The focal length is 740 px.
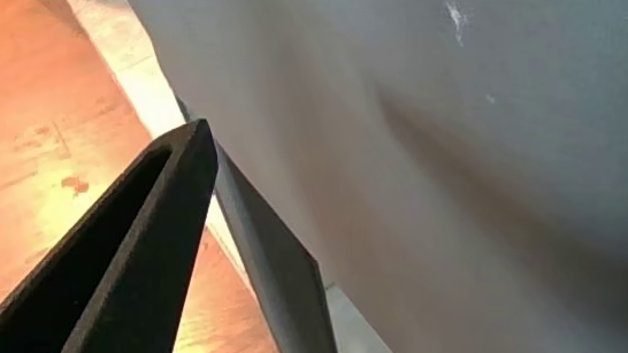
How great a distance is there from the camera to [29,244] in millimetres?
1159

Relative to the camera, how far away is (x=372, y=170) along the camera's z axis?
0.180 meters

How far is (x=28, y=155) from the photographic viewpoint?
51.65 inches

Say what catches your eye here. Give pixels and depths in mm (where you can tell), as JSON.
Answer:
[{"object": "thin leg", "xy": [290, 308], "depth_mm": 573}, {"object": "backrest", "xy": [451, 91]}]

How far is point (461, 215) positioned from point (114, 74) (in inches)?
53.52

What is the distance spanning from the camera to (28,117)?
1399 millimetres

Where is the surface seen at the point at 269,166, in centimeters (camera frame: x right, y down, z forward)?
(-1.6, -0.4, 29.4)

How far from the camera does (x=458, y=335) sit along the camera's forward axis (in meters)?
0.188

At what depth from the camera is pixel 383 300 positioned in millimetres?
241

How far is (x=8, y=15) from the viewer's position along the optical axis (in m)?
1.702

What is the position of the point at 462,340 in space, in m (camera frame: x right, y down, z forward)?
(0.038, 0.042, 0.188)

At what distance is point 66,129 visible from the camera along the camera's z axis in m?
1.341
